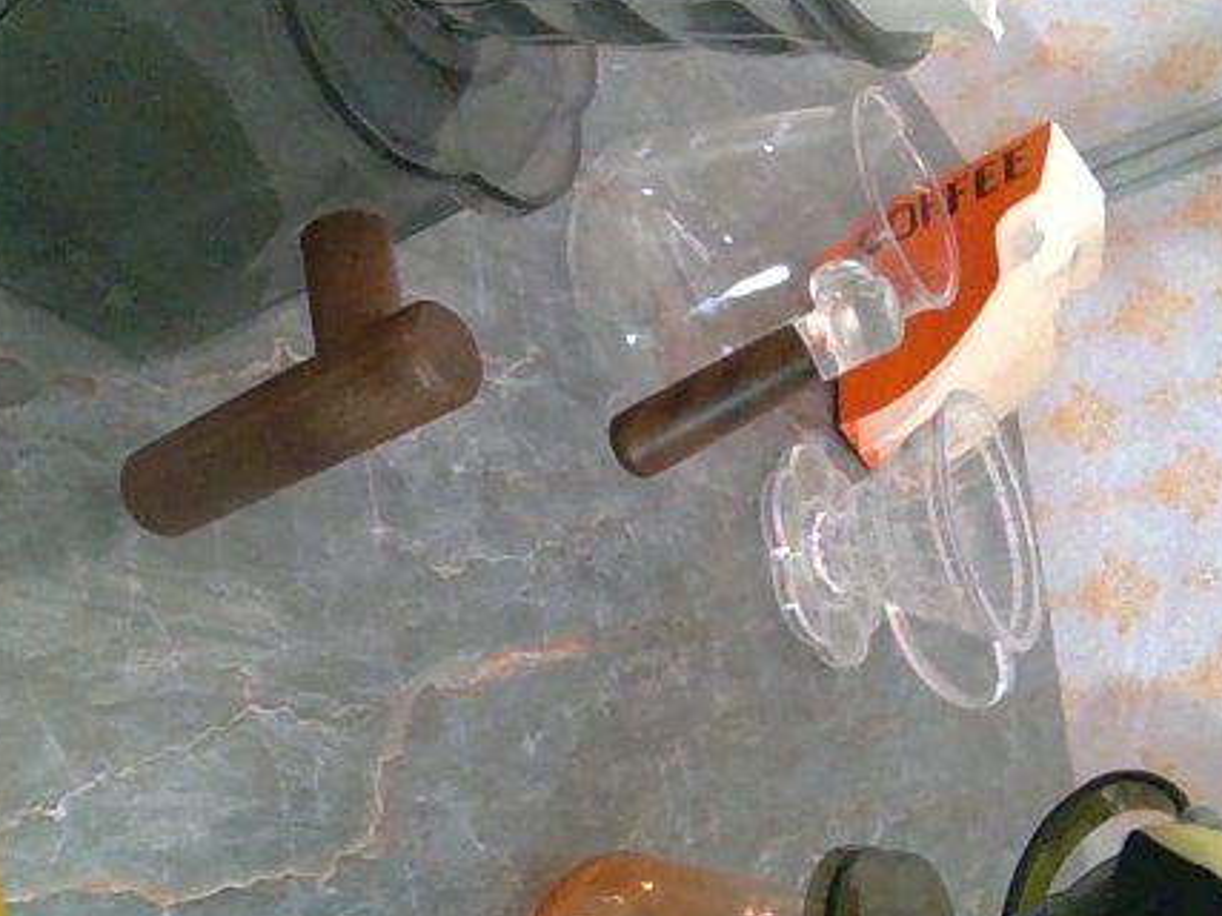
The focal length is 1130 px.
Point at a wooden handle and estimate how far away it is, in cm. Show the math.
Location: (768, 370)
Opposite edges: (616, 456), (809, 349)
Apparent span = √((809 - 616)² + (456 - 349)²) = 221 px
Actual span ≈ 6.4 cm
Depth = focal length · actual span / apparent span = 1130 · 6.4 / 221 = 32.7 cm
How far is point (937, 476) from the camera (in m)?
0.414
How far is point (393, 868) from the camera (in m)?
0.274
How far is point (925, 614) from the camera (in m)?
0.444
